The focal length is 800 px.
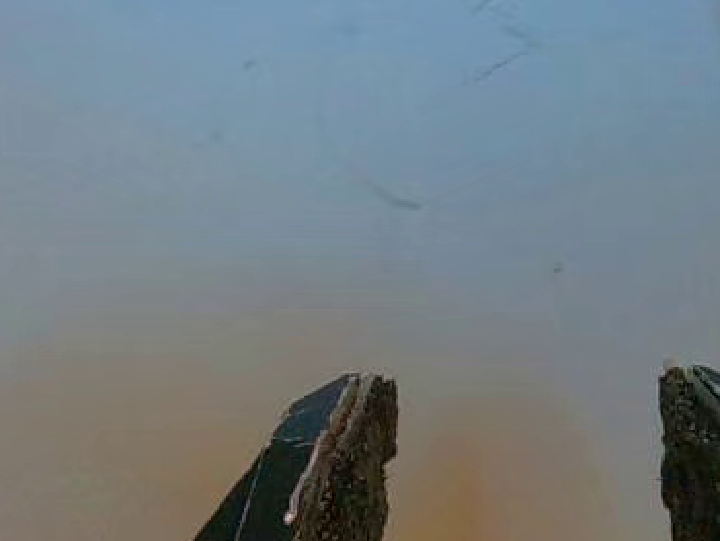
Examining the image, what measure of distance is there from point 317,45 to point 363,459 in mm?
105

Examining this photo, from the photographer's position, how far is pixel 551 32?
17.1 cm

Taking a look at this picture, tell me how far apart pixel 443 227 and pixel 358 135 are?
0.090ft

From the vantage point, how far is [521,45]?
171 mm

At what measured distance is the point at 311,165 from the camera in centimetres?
17.7

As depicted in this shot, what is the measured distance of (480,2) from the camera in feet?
0.562

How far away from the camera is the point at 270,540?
7.5cm

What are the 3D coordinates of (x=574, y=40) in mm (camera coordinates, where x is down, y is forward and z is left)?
(-50, 171, -47)

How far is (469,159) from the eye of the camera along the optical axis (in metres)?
0.173

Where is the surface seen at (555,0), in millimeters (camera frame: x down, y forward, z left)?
(-58, 170, -42)

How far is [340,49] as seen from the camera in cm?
17.4

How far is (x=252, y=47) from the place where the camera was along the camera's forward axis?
176 mm

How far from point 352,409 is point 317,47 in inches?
3.95

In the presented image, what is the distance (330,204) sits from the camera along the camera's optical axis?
178 mm

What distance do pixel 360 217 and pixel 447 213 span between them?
0.019 metres

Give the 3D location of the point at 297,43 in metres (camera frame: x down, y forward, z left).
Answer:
(-0.048, 0.174, 0.013)

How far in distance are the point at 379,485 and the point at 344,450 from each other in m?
0.022
